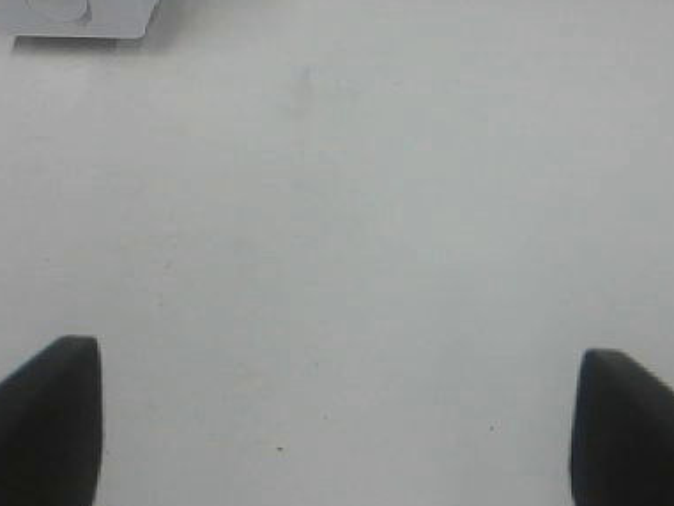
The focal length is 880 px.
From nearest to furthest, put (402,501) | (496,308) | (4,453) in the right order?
(4,453), (402,501), (496,308)

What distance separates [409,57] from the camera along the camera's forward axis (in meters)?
0.52

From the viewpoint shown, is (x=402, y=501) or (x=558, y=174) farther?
(x=558, y=174)

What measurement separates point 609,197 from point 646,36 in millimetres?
137

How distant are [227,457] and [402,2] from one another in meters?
0.32

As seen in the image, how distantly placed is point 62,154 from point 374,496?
0.826 ft

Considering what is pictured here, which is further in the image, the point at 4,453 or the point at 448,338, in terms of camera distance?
the point at 448,338

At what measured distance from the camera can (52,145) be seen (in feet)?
1.59

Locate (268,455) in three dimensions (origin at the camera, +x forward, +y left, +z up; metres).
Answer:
(0.373, 0.028, -0.083)

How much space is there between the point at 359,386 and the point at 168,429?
8.3cm

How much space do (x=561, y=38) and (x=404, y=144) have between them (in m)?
0.13

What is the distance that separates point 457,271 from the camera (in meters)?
0.43

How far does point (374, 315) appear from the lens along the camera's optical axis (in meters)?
0.41

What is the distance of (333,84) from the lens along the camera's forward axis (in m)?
0.51

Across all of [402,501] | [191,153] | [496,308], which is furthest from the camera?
[191,153]

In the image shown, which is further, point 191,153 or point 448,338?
point 191,153

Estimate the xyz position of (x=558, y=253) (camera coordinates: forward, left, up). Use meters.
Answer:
(0.432, -0.108, 0.000)

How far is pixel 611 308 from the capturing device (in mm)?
413

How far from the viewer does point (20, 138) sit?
488 mm

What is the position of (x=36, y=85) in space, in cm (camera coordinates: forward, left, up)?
(51.6, 17.6, 9.8)

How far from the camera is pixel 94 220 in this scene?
0.45m

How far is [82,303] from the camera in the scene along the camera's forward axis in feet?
1.38

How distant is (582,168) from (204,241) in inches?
7.91
